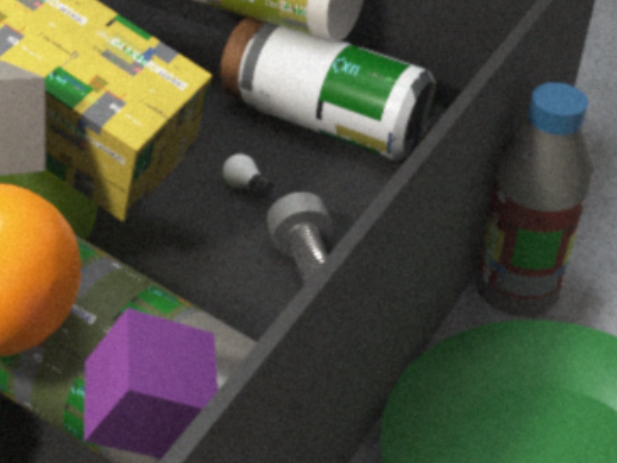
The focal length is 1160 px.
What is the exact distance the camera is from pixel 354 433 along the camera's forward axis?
60.2cm

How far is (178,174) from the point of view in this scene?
0.79 metres

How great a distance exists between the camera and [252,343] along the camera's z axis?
0.57m

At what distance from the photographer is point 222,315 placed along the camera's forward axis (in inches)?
27.12

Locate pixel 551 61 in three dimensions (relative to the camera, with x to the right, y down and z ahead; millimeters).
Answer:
(146, -102, 703)

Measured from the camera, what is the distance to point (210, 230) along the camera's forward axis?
744mm

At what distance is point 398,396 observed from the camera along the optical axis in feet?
2.07

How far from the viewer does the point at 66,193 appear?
67.0cm

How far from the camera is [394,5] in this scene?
824mm

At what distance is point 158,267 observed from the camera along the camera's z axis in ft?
2.35
